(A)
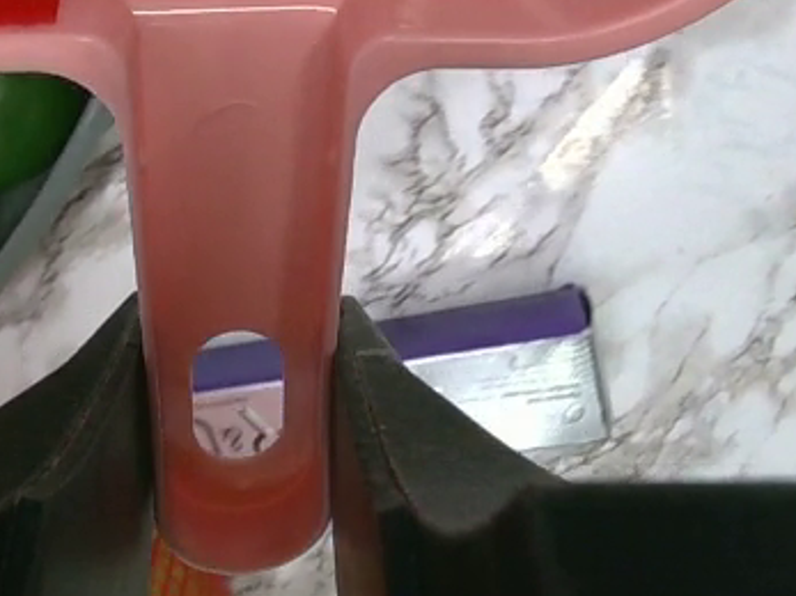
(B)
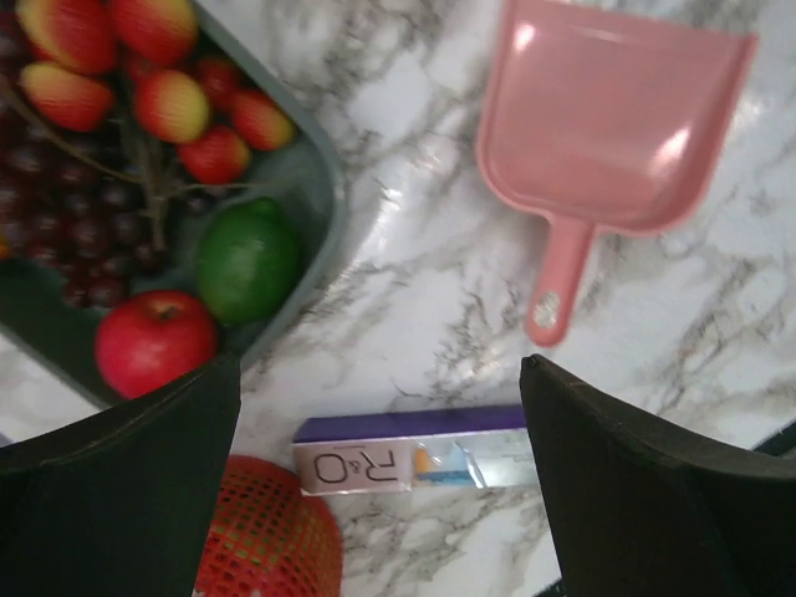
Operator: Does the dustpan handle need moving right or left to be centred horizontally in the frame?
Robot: left
